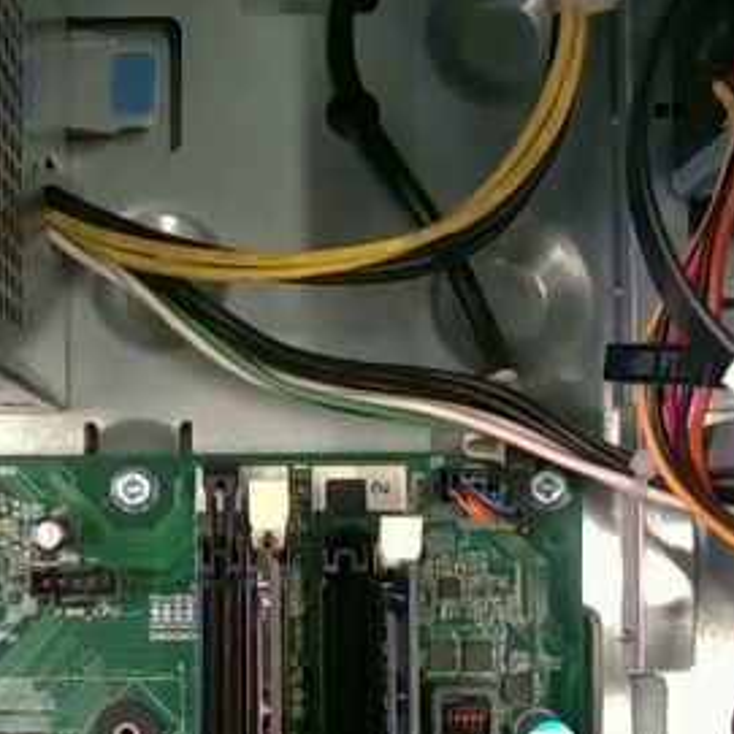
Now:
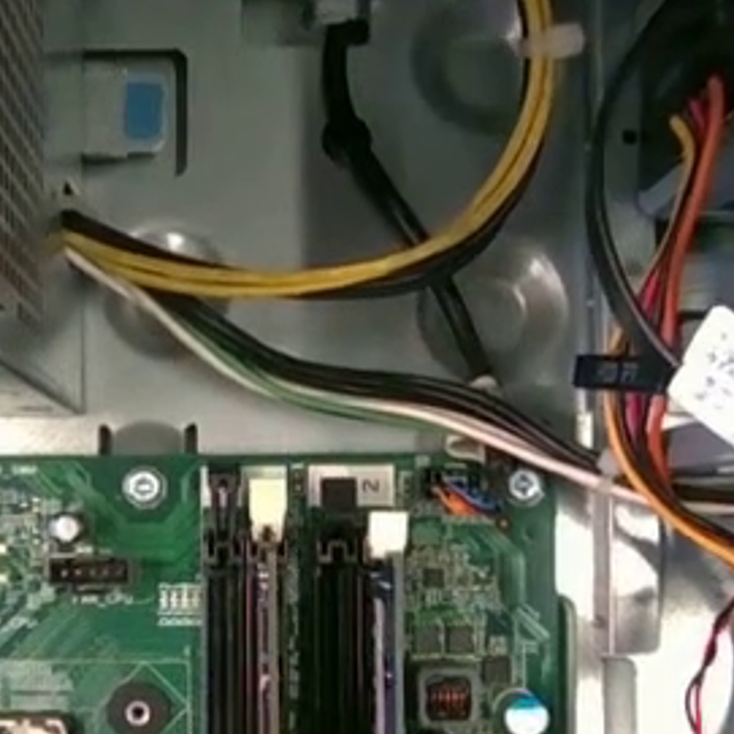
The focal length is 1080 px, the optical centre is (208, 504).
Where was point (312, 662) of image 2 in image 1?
[317, 680]
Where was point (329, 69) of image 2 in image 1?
[334, 37]
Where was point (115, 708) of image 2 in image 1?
[102, 730]
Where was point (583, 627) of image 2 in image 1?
[610, 641]
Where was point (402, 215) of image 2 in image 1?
[413, 194]
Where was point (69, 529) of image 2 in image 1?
[51, 535]
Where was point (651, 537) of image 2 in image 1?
[684, 544]
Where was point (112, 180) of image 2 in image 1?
[100, 157]
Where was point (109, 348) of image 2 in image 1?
[98, 339]
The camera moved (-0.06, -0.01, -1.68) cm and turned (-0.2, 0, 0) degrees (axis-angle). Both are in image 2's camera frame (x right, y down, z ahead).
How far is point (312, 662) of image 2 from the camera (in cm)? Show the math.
Same point in image 1: (317, 680)
Lens distortion: small
Corrected for the turn = (317, 680) rotated by (0.2, 0, 0) degrees = (317, 676)
Disparity in y = 676 − 662 = 14 px
Pixels from centre = 676 − 504 = 172 px
Depth = (focal length × move down − pixels from centre × move ahead) / disparity = (1080 × (-0.01) − 172 × (-1.68)) / 14 = (-10.8 − (-288.96)) / 14 = 278.16 / 14 = 19.9 cm
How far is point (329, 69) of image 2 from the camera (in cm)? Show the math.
Same point in image 1: (334, 37)
Lens distortion: small
Corrected for the turn = (334, 37) rotated by (0.2, 0, 0) degrees = (334, 33)
Disparity in y = 33 − 69 = -36 px
Pixels from centre = 33 − 504 = -471 px
Depth = (focal length × move down − pixels from centre × move ahead) / disparity = (1080 × (-0.01) − (-471) × (-1.68)) / (-36) = (-10.8 − 791.28) / (-36) = -802.08 / (-36) = 22.3 cm
